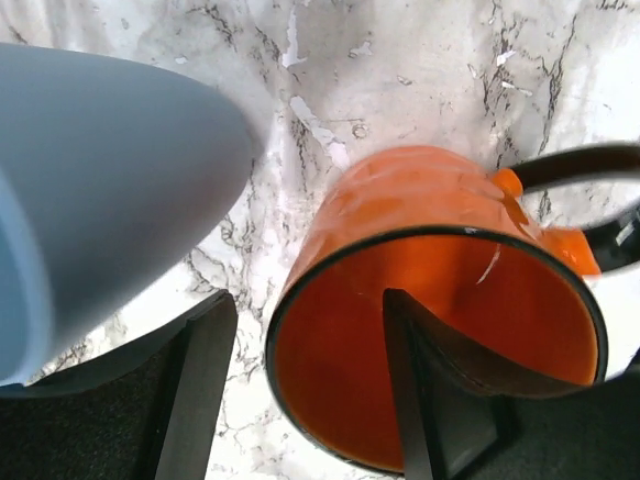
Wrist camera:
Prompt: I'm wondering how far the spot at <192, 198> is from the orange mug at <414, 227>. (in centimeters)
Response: 6.8 cm

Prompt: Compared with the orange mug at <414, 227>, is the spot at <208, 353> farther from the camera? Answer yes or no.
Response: yes

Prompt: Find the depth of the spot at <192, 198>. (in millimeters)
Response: 129 mm

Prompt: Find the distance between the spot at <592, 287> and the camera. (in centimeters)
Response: 18.9 cm

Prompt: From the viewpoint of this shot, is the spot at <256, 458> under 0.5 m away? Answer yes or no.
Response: yes

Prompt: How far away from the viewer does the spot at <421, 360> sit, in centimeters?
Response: 9.3 cm

